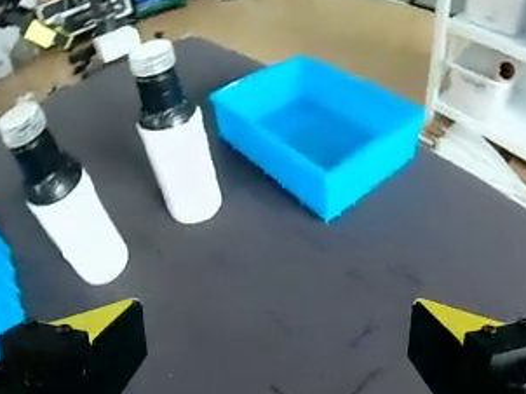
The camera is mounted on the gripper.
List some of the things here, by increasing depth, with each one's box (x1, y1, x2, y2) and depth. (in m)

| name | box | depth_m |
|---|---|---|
| white bottle | [129, 33, 223, 225] | 0.327 |
| blue plastic bin | [211, 58, 423, 221] | 0.505 |
| white storage basket | [444, 59, 517, 124] | 1.428 |

